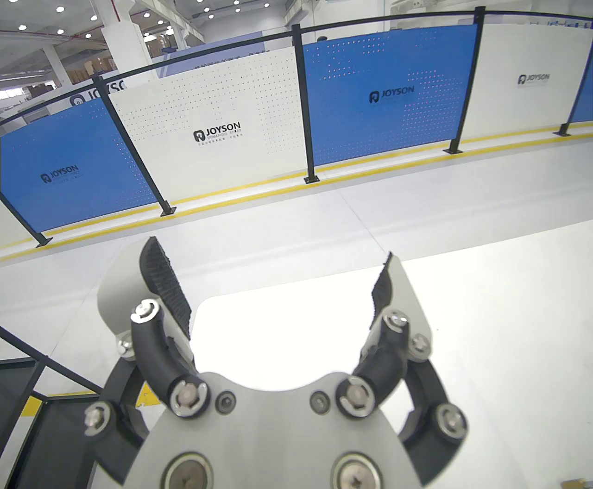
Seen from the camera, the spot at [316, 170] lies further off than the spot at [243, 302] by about one hundred seventy-one centimetres.
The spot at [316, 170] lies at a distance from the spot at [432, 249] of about one hundred thirty-one centimetres.
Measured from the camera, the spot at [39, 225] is two hundred eighteen centimetres away.
